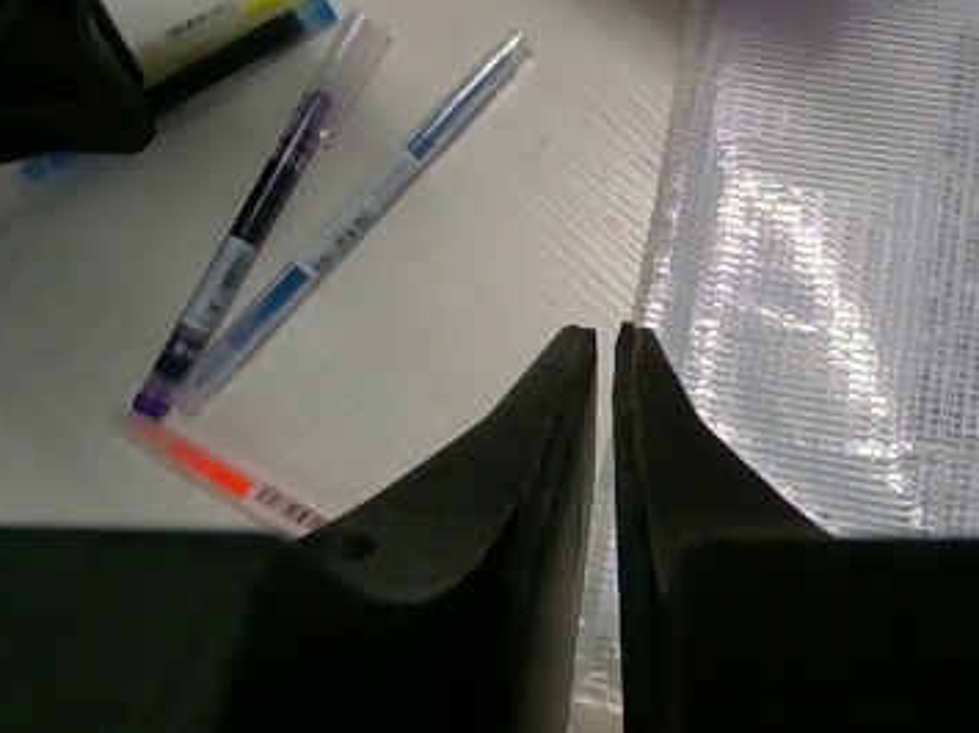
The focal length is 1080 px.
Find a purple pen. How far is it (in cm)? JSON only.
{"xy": [359, 39], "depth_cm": 35.5}
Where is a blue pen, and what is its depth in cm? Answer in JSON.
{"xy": [475, 92], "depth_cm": 34.6}
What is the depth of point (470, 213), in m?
0.334
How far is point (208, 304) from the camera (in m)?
0.327
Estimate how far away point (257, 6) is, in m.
0.360
